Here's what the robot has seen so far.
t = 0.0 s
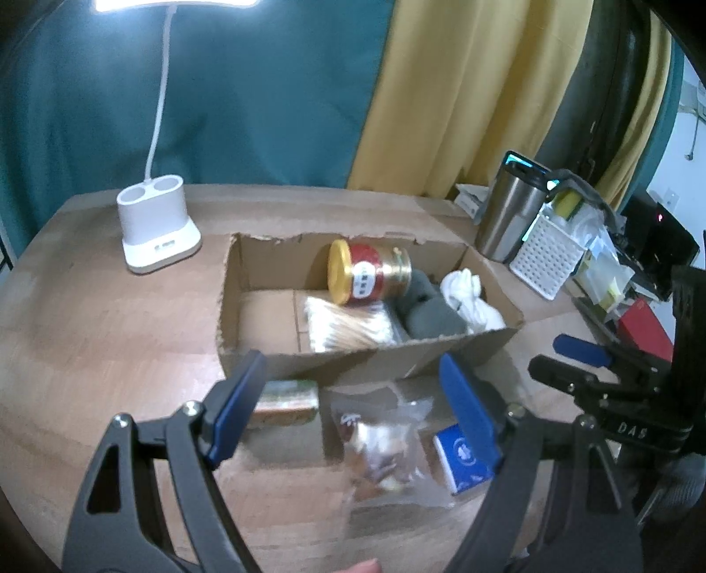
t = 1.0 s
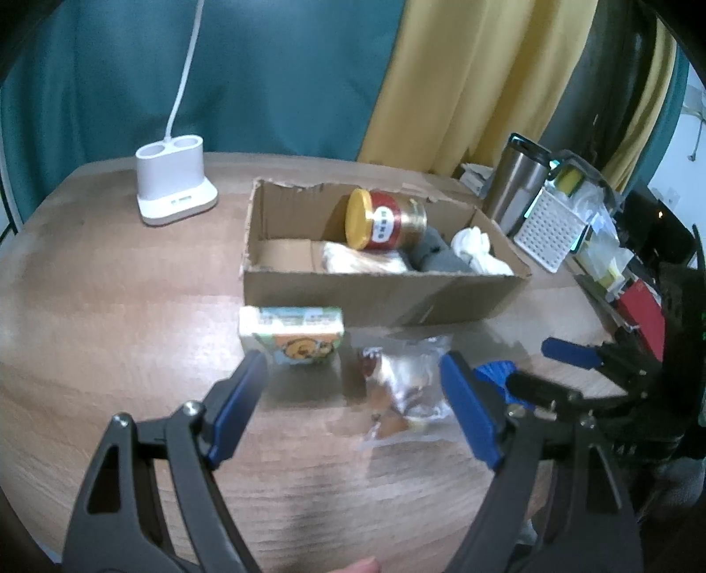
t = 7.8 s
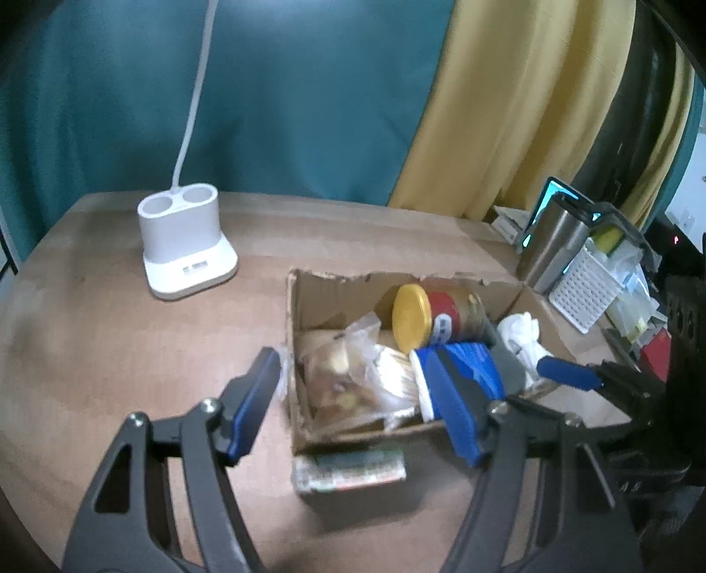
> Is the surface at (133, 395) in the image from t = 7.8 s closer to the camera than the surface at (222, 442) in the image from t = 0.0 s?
No
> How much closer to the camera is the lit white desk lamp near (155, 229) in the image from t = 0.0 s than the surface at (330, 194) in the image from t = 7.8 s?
0.182 m
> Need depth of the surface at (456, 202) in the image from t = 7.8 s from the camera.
About 0.488 m
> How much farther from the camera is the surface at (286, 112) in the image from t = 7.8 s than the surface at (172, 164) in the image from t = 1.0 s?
0.072 m
